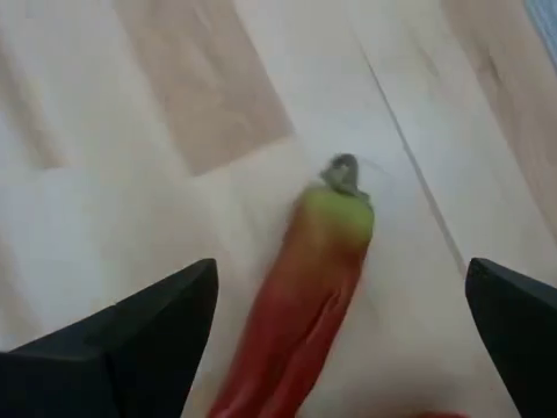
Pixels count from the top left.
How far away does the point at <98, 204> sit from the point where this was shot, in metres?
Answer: 0.158
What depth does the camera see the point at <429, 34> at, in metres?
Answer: 0.166
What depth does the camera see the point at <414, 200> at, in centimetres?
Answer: 16.0
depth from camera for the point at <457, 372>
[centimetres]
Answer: 15.5
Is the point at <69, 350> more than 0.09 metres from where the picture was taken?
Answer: No.
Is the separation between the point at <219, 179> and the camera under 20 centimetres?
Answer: Yes.
